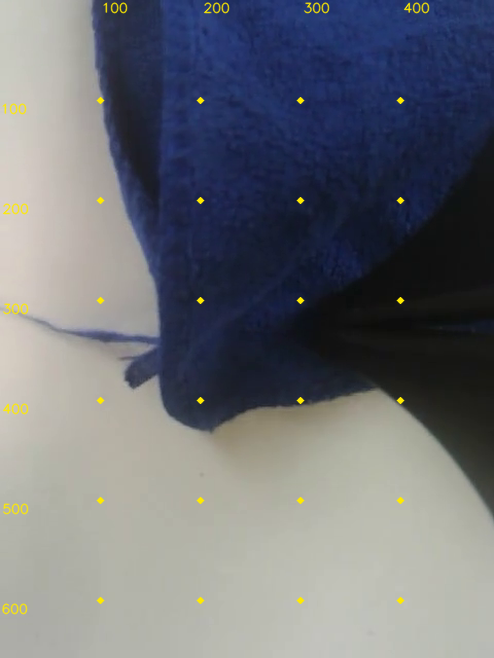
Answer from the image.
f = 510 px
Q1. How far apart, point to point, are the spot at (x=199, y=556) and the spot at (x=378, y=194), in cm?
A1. 10.6

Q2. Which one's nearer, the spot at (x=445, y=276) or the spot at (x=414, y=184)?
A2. spot at (x=445, y=276)

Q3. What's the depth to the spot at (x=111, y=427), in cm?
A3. 13.4

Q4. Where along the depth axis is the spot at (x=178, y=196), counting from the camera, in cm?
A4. 11.9

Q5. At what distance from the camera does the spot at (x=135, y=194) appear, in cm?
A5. 12.6

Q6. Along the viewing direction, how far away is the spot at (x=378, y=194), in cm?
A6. 12.6

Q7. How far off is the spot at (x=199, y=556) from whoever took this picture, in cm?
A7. 13.9

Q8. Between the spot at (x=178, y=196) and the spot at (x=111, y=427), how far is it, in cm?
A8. 6.2

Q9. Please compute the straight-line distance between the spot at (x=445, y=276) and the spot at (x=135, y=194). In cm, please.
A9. 8.2

